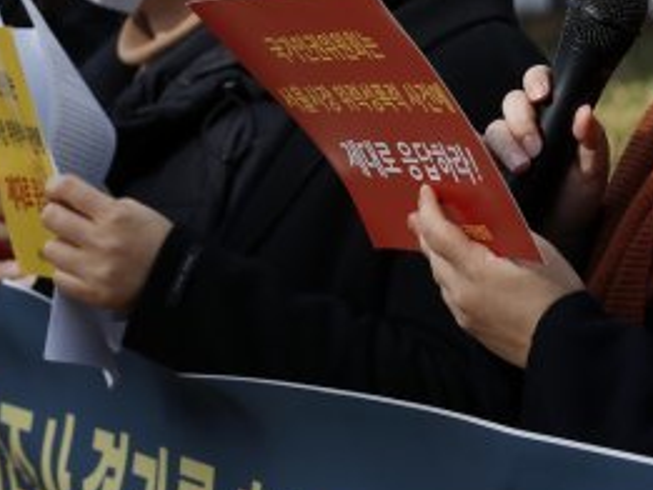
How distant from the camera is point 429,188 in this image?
4810 mm

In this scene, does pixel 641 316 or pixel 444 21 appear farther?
pixel 444 21

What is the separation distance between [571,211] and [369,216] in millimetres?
242

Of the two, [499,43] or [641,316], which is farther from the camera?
[499,43]

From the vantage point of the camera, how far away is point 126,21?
300 inches

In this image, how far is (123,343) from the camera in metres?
5.80

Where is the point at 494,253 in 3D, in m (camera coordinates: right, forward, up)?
(0.16, 4.79, -0.01)

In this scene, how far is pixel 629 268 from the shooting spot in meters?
4.88

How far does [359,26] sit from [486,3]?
56.3 inches

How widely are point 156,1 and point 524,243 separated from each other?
9.02 ft

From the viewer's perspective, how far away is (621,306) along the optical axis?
16.0 ft

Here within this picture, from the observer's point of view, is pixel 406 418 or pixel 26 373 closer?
pixel 406 418

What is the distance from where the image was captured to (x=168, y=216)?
642 cm

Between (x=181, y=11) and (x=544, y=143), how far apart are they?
2.39 metres

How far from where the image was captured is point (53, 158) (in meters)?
5.81

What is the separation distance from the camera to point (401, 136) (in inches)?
189

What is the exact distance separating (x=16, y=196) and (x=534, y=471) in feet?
4.54

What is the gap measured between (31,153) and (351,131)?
1.00m

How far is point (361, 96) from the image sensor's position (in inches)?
190

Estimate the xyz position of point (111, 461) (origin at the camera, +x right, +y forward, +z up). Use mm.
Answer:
(-273, 6326, -274)

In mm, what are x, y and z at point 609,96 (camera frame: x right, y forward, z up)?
(981, 17291, 517)
